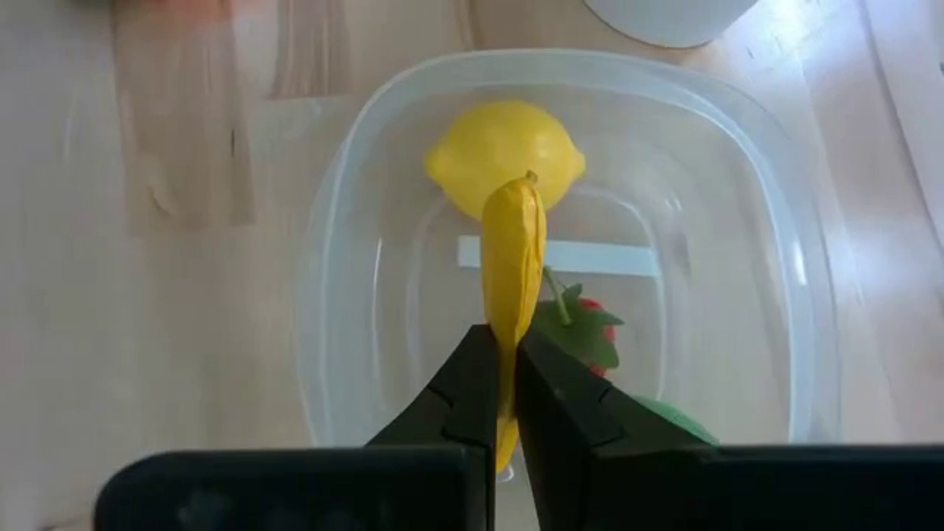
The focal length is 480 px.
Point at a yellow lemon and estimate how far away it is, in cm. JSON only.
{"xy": [506, 140], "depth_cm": 15.4}
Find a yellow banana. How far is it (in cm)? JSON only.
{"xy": [512, 213], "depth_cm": 9.8}
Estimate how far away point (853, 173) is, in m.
0.233
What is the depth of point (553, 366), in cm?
8.3
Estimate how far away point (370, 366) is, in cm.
17.7
